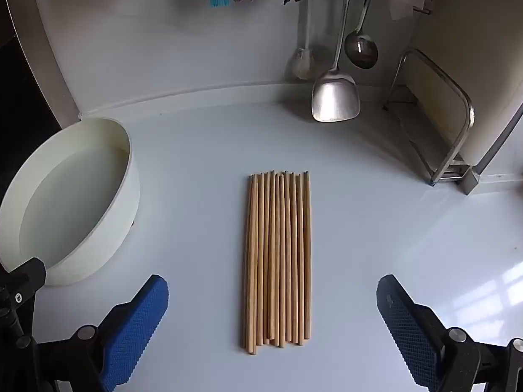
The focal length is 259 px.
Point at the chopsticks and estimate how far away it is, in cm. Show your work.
Location: (278, 257)
Endpoints: (243, 262), (311, 263)
Span in the image = √((311 − 243)² + (263 − 262)²) = 68 px
True span ≈ 8.1 cm
Depth = focal length × true span ÷ span in the image = 259 × 8.1 ÷ 68 = 30.9 cm
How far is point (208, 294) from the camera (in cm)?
28.5
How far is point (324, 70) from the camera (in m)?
0.436
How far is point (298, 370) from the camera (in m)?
0.240
